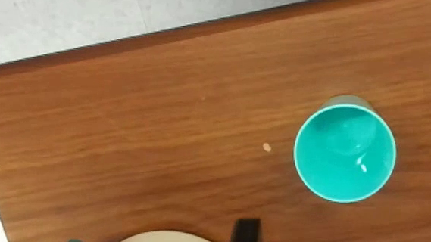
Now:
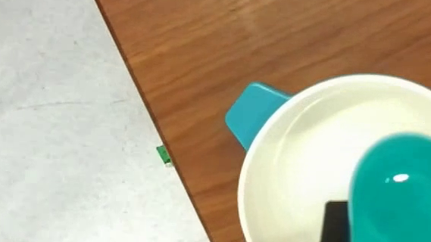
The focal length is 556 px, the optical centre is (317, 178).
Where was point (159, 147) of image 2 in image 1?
hidden
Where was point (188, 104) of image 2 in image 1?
[31, 216]
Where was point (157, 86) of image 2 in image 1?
[6, 196]
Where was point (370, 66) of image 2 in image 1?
[194, 222]
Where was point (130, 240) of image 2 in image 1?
hidden
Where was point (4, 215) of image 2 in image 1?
out of view
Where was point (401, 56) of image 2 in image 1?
[221, 221]
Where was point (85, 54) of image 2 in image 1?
[23, 19]
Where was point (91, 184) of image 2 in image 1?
hidden
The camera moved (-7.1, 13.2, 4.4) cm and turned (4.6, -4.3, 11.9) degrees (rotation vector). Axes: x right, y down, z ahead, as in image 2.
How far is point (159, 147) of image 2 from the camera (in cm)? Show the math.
Match in image 1: hidden, so can't triangulate
Depth ≈ 105.9 cm
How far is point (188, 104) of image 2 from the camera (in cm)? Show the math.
Match in image 1: (31, 216)
Lens distortion: small
Corrected for the turn = (31, 216) rotated by (-4.6, 4.3, -11.9) degrees = (96, 312)
Shift in y = 312 - 104 = 208 px
Pixels from centre = 312 - 178 = 134 px
Depth = (focal length × move down - pixels from centre × move ahead) / shift = (556 × 13.2 - 134 × 4.4) / 208 = (7339.2 - 589.6) / 208 = 6749.6 / 208 = 32.5 cm
